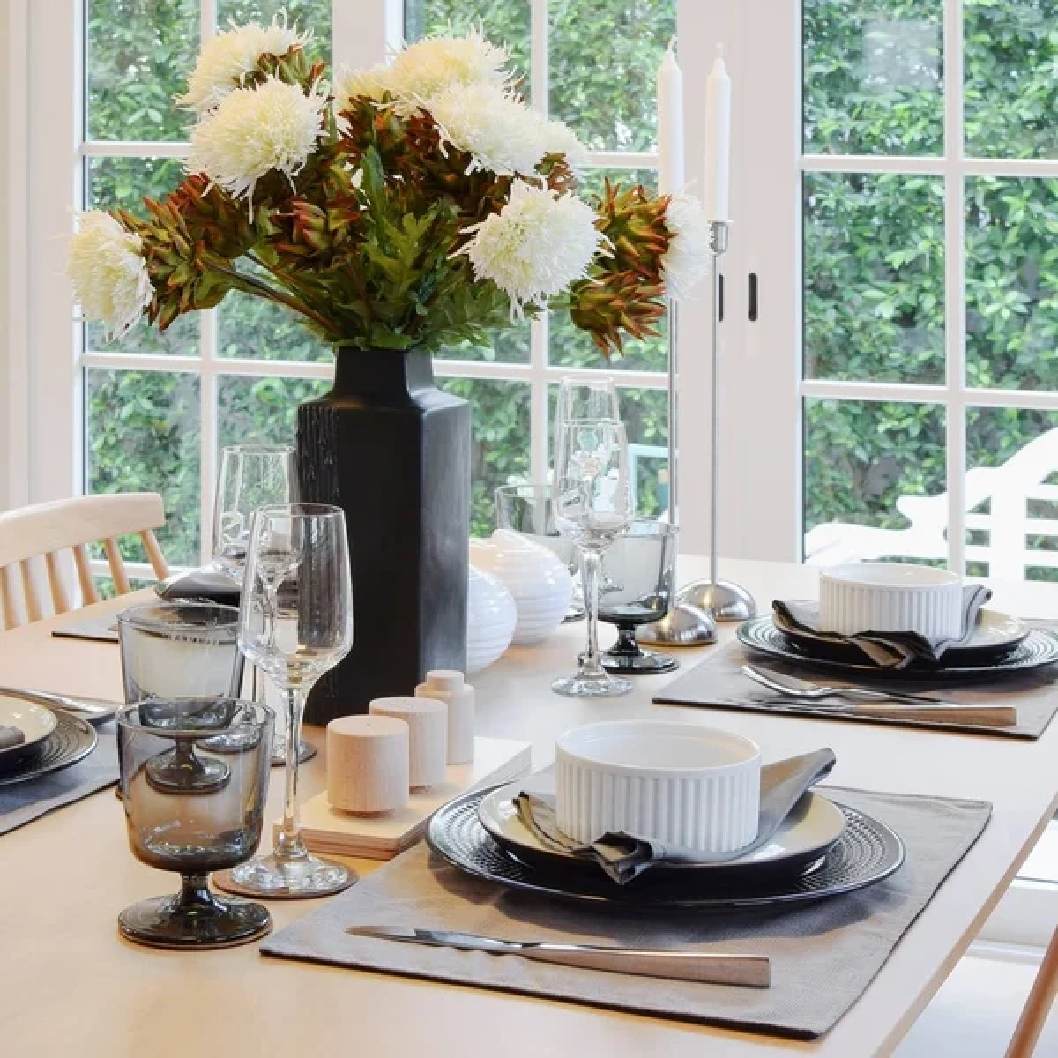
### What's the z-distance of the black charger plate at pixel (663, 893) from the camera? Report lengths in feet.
5.3

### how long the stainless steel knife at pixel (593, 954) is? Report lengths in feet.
0.8

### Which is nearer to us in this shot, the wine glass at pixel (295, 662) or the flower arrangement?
wine glass

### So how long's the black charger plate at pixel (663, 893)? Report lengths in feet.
0.9

